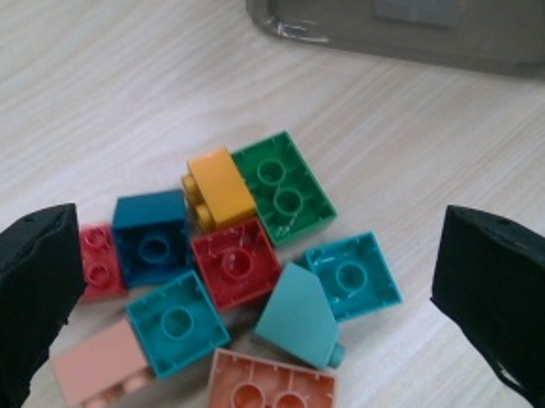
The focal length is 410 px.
Input: If the camera stays put, does the dark blue brick located at <151, 235> need to go right or left to end up horizontally centred?
(1) right (2) left
Output: 1
Input: The red brick located at <235, 262> remains still. In the picture, must the green brick located at <282, 187> travel down or up to get to it?
(1) up (2) down
Output: 2
Input: Judging by the image, which way, down or up, should the yellow brick located at <220, 187> go to reach the red brick located at <235, 262>?
(1) up (2) down
Output: 2
